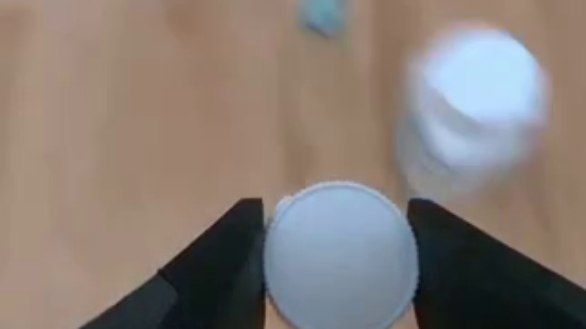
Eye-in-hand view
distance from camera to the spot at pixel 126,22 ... 0.314 metres
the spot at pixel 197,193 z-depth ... 0.280 metres
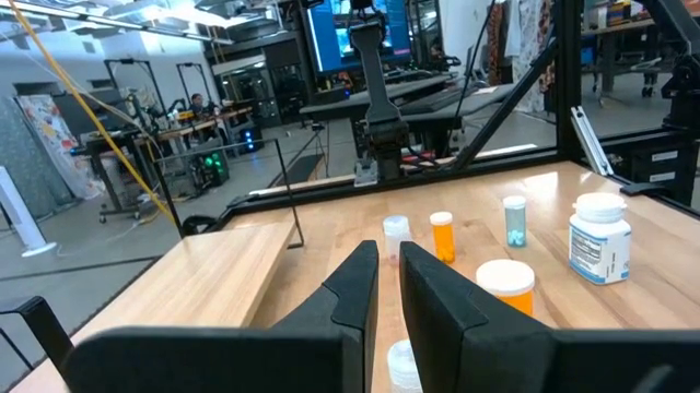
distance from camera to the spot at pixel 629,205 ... 0.490 metres
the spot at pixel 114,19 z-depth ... 4.582 metres
